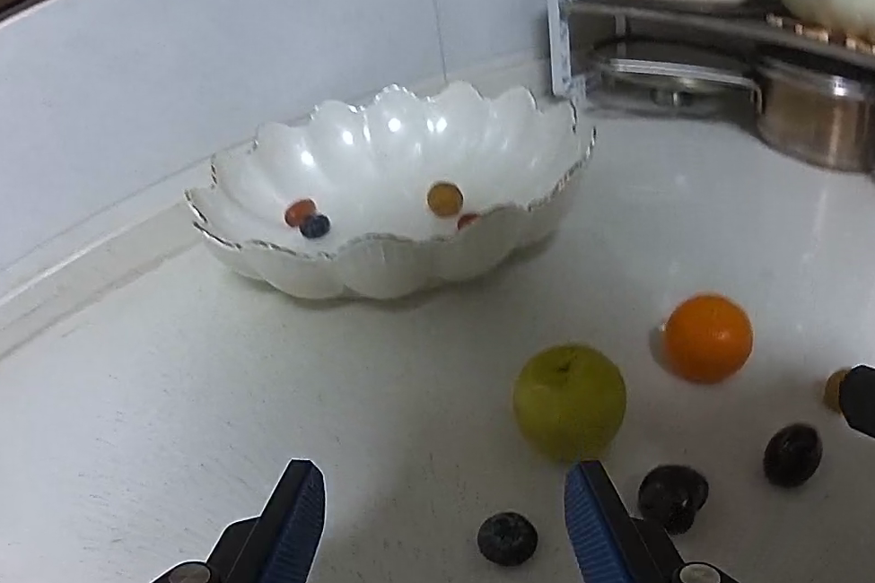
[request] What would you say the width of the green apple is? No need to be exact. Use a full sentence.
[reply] The green apple is approximately 5 centimetres in width.
